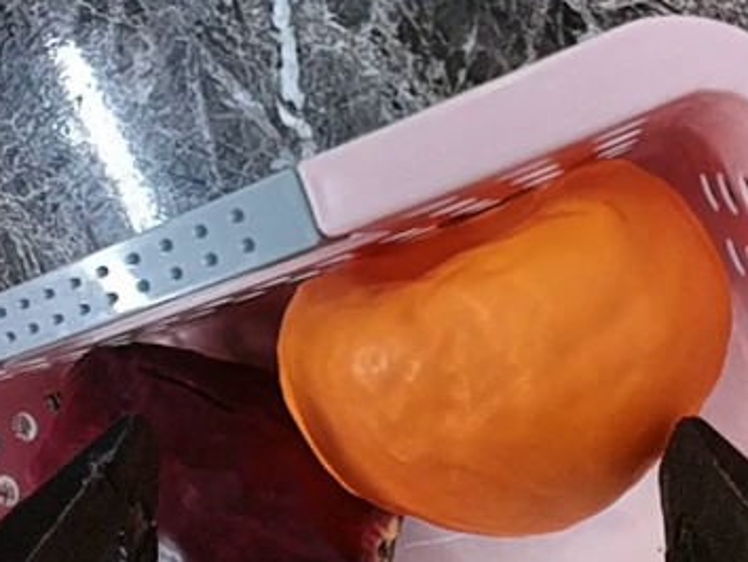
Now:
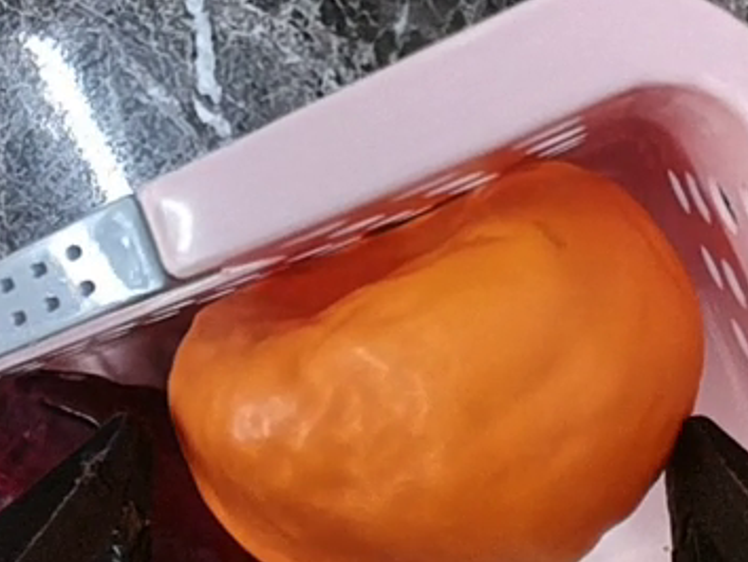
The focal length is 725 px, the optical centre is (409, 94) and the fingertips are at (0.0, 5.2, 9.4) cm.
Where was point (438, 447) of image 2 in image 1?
[527, 374]
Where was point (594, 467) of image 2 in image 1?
[646, 397]
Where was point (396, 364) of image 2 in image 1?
[496, 308]
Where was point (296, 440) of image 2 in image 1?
[411, 372]
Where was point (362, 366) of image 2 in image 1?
[468, 310]
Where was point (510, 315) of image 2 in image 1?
[586, 271]
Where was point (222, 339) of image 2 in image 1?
[338, 297]
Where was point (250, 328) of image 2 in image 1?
[364, 288]
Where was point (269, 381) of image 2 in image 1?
[388, 325]
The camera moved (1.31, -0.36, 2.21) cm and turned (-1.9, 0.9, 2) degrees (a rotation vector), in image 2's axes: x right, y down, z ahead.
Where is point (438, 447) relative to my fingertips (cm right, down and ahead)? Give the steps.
In image 1: (527, 374)
Lens distortion: too large to triangulate
Estimated depth ≈ 7.1 cm
Right of the camera ≈ 0.3 cm
Down from the camera ≈ 3.8 cm
From the fingertips = (right, down, depth) - fingertips = (0.3, 3.8, 7.1) - (0.0, 5.2, 9.4) = (0.3, -1.4, -2.3) cm
Between the fingers? no
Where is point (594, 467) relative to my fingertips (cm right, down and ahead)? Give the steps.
In image 1: (646, 397)
Lens distortion: significant, but it mostly cancels in the depth
With the camera's turn undone = (646, 397) rotated by (1.9, -0.9, -2) degrees = (640, 360)
Parallax in y = 360 - 467 = -107 px
Pixels from centre = 360 - 94 = 266 px
Depth = (focal length × move down - pixels from centre × move ahead) / parallax = (725 × (-0.36) - 266 × 2.21) / (-107) = (-261 - 587.86) / (-107) = -848.86 / (-107) = 7.9 cm
Right of the camera ≈ 2.3 cm
Down from the camera ≈ 4.6 cm
From the fingertips = (right, down, depth) - fingertips = (2.3, 4.6, 7.9) - (0.0, 5.2, 9.4) = (2.3, -0.6, -1.5) cm
Between the fingers? maybe
